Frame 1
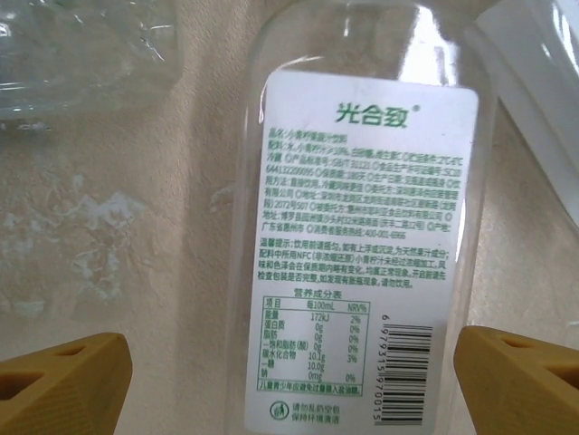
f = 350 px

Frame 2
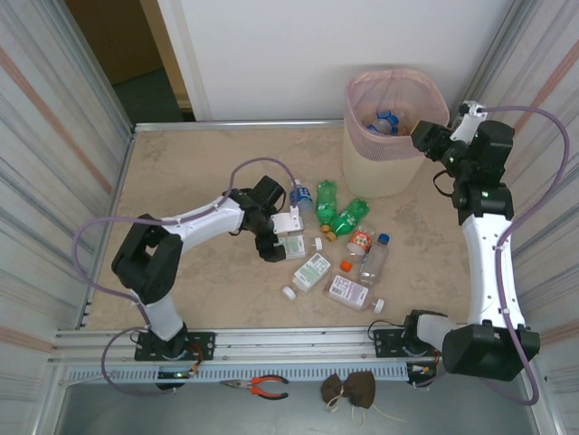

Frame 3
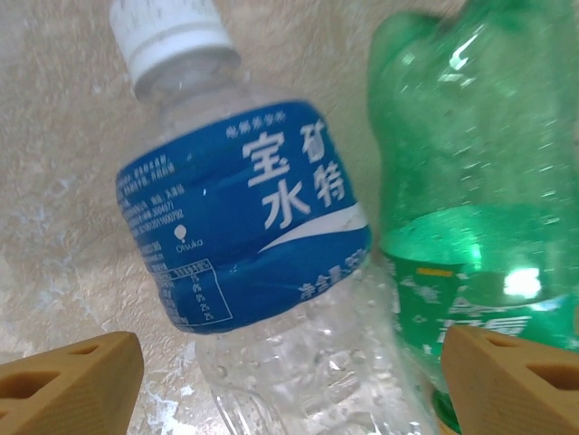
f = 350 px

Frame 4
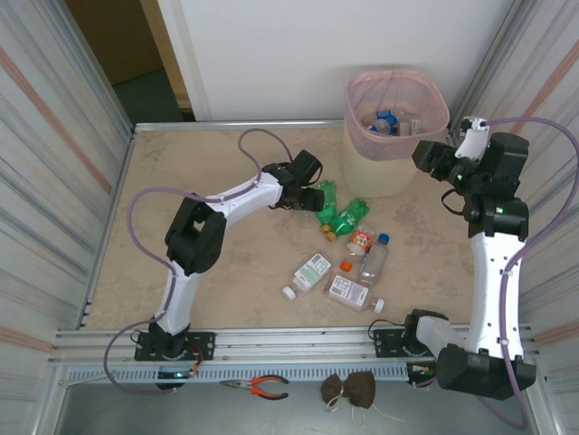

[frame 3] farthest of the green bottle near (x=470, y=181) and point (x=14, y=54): point (x=14, y=54)
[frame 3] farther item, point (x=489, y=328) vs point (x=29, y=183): point (x=29, y=183)
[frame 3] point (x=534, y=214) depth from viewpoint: 95 millimeters
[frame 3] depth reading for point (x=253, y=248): 78 millimeters
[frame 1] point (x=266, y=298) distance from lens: 92 millimeters
